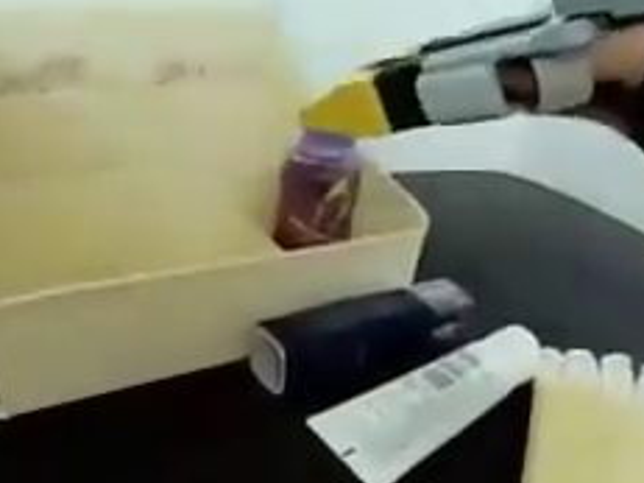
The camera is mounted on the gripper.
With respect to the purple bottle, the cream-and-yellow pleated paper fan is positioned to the right in the frame.
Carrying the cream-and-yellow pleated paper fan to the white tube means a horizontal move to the left in the frame.
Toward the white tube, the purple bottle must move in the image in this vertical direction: down.
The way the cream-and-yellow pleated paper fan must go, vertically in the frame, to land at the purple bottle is up.
